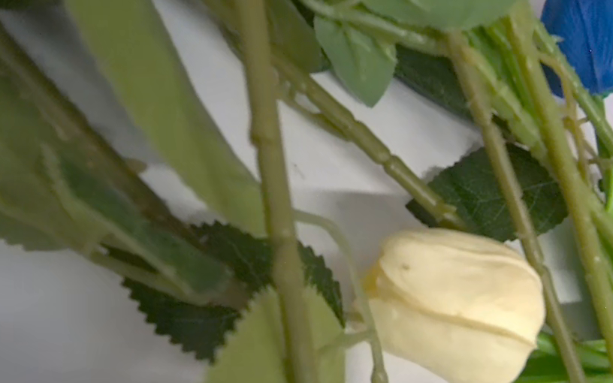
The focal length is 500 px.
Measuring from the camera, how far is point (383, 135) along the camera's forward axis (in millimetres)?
138

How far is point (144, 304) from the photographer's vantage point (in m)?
0.104

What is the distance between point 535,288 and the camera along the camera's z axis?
0.343 feet

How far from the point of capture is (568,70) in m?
0.158

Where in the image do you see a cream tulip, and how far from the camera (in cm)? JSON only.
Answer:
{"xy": [459, 305], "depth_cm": 9.7}

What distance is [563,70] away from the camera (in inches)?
6.19

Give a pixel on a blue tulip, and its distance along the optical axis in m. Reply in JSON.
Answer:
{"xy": [599, 21], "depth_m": 0.155}

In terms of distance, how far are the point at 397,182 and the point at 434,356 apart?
1.62 inches

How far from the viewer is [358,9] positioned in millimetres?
111

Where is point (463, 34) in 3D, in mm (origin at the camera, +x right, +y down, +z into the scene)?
(35, -31, 112)

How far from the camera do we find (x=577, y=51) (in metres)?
0.159

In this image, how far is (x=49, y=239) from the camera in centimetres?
10.4

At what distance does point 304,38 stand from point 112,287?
2.49 inches

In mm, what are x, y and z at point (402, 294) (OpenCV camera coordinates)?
(19, 19, 98)
